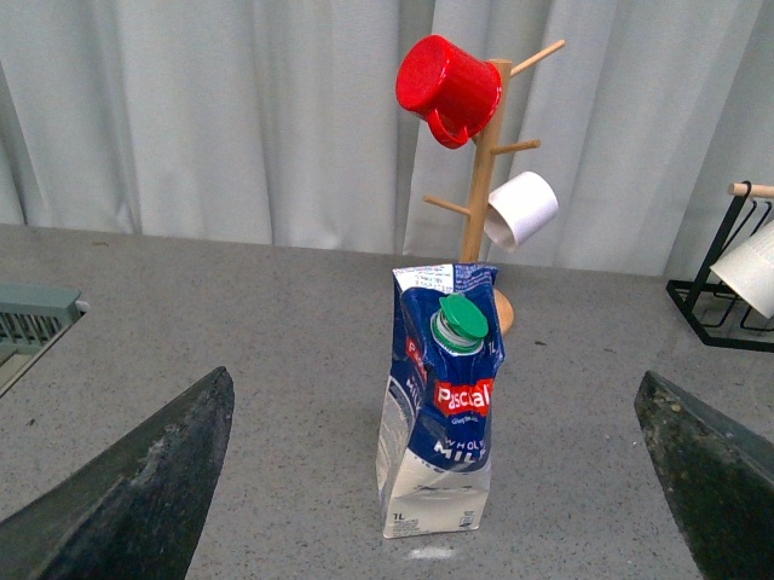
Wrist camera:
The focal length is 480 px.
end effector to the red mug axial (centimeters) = 36
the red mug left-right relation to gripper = right
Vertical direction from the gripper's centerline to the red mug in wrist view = up
